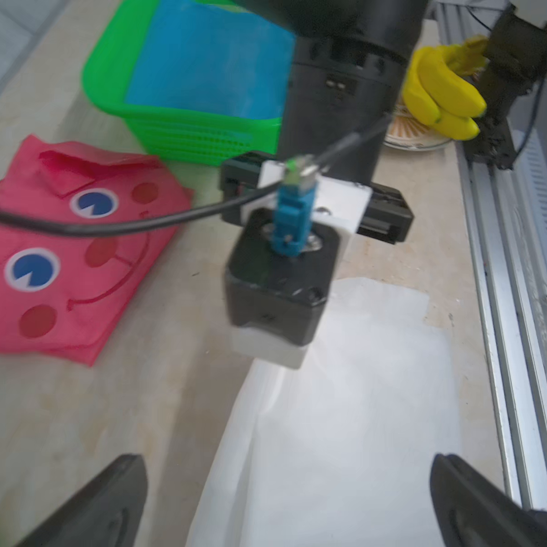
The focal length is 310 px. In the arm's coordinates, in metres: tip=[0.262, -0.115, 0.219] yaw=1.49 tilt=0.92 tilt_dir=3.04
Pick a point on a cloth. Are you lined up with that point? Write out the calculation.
Cloth: pixel (38, 291)
Spot straight below the gripper: (272, 449)
Offset right in the image ~ -0.241 m
Offset up in the image ~ 0.138 m
Image right, in the arm's axes = (cos(yaw), sin(yaw)) = (cos(1.49), sin(1.49)) = (0.081, 0.997)
Image up, in the arm's axes = (-sin(yaw), cos(yaw)) = (-0.997, 0.081)
Move = offset right * image right + offset up * image up = -0.241 * (0.081, 0.997) + 0.138 * (-0.997, 0.081) = (-0.157, -0.229) m
Goal = tip + move = (0.262, -0.115) + (-0.157, -0.229) = (0.105, -0.344) m
Length of the move = sqrt((-0.157)**2 + (-0.229)**2) = 0.278 m
Lined up (within 0.02 m)? 0.278 >= 0.02, so no
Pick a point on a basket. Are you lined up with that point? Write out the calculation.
Basket: pixel (178, 133)
Spot straight below the gripper: (272, 449)
Offset right in the image ~ -0.111 m
Offset up in the image ~ 0.313 m
Image right, in the arm's axes = (cos(yaw), sin(yaw)) = (cos(1.49), sin(1.49)) = (0.081, 0.997)
Image up, in the arm's axes = (-sin(yaw), cos(yaw)) = (-0.997, 0.081)
Move = offset right * image right + offset up * image up = -0.111 * (0.081, 0.997) + 0.313 * (-0.997, 0.081) = (-0.321, -0.085) m
Goal = tip + move = (0.262, -0.115) + (-0.321, -0.085) = (-0.059, -0.200) m
Length of the move = sqrt((-0.321)**2 + (-0.085)**2) = 0.332 m
Lined up (within 0.02 m)? 0.332 >= 0.02, so no
